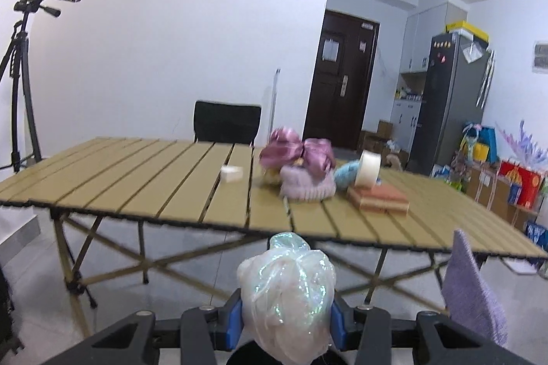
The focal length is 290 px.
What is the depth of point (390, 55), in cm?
368.9
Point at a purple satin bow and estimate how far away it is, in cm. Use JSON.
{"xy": [285, 147], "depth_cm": 44.8}
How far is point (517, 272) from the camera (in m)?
1.415
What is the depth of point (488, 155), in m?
2.228
